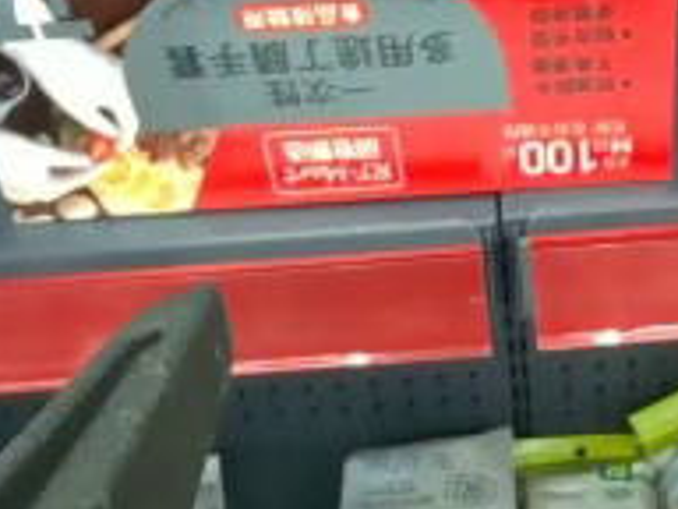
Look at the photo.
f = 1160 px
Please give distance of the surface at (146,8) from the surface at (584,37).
About 13.7 centimetres
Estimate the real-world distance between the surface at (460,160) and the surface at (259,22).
About 8.2 centimetres
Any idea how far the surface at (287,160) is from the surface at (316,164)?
About 1.0 centimetres
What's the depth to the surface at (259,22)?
About 38.2 centimetres
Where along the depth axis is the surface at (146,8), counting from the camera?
About 38.4 centimetres
